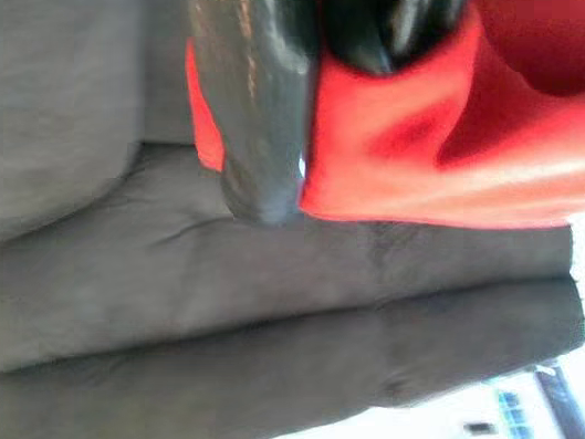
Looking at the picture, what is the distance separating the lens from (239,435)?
756 mm

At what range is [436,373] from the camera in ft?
2.903

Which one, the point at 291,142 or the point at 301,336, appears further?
the point at 301,336

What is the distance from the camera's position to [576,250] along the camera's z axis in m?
1.118

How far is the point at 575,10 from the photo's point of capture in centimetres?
8.3

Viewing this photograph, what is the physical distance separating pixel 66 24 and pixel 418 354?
813 mm

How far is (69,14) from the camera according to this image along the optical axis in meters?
0.392

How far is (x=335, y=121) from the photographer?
62mm

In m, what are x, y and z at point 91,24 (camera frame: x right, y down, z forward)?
(-0.199, -0.192, 0.428)

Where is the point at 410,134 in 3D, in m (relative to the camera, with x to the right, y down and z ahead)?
(0.017, -0.012, 0.063)

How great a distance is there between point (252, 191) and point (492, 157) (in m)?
0.039

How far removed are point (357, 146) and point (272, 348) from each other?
2.538 feet

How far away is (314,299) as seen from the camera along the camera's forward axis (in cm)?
84.5

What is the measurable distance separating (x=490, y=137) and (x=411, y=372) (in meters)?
0.889

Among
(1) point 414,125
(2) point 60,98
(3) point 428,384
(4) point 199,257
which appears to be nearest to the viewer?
(1) point 414,125

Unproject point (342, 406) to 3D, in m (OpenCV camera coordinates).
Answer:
(0.096, 0.360, 0.825)

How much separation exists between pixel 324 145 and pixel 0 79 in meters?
0.453

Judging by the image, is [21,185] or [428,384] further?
[428,384]

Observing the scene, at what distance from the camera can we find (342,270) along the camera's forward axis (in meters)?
0.874

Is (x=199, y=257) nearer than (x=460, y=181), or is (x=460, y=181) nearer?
(x=460, y=181)

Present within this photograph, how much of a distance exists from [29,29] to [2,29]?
0.067ft

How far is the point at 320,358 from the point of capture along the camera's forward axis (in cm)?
81.8

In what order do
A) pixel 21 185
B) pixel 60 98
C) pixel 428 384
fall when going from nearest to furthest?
1. pixel 60 98
2. pixel 21 185
3. pixel 428 384
